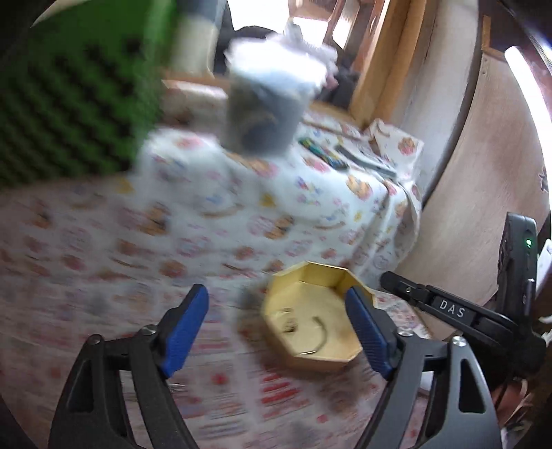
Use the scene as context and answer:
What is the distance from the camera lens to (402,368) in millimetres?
50

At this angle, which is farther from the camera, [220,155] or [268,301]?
[268,301]

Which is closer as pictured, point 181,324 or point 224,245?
point 181,324

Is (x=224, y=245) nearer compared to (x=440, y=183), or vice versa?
(x=224, y=245)

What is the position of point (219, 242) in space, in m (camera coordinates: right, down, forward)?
(-0.058, 0.012, 0.218)

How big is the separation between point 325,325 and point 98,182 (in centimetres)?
26.6

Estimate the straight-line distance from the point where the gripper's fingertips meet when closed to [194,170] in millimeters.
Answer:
108

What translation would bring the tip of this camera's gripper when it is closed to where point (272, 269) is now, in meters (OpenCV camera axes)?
(-0.003, 0.018, 0.153)

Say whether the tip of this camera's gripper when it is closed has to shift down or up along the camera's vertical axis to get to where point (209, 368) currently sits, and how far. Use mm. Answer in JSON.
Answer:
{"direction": "down", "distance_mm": 93}

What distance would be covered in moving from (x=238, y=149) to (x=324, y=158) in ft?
0.365

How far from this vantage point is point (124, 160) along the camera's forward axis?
0.109 meters

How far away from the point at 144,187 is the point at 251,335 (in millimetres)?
175

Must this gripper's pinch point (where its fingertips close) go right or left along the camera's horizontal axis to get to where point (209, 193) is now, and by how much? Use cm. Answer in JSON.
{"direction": "left", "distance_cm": 5.6}

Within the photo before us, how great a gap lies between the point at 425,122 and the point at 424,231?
20.1 cm

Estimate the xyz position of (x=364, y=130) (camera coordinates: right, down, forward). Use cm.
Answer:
(17.5, -19.4, 35.4)

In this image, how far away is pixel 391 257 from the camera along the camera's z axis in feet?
1.208

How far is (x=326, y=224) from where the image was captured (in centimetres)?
25.1

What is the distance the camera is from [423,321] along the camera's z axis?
0.940 feet

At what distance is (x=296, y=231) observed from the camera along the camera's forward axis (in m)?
0.249

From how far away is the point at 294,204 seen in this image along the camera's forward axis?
21.3 cm

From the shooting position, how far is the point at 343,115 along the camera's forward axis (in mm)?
334

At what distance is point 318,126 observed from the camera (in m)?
0.284

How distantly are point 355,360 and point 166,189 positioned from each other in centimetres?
26.1

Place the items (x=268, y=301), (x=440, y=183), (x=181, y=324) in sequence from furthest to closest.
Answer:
1. (x=440, y=183)
2. (x=268, y=301)
3. (x=181, y=324)

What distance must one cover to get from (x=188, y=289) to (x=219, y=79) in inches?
10.48

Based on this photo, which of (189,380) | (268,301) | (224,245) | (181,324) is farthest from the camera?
(224,245)

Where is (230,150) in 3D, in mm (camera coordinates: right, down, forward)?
(-41, -74, 184)
